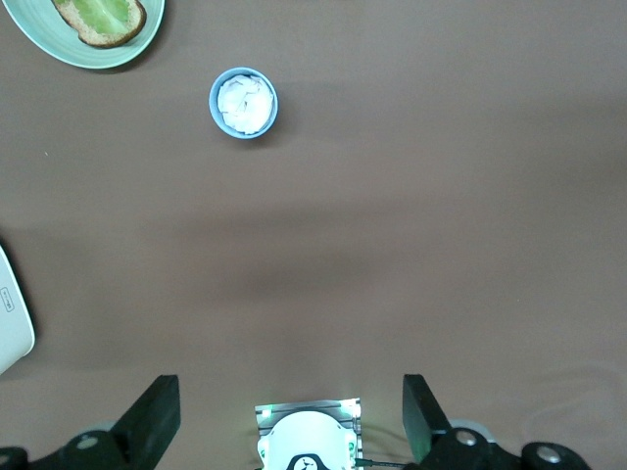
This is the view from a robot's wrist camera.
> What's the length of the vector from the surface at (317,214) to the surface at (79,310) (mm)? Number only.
424
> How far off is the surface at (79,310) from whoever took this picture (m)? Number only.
0.62
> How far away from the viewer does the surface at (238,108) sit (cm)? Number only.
47
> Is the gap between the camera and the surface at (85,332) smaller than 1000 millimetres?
yes
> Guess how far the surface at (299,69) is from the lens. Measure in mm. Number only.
524
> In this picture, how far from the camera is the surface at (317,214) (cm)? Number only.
59
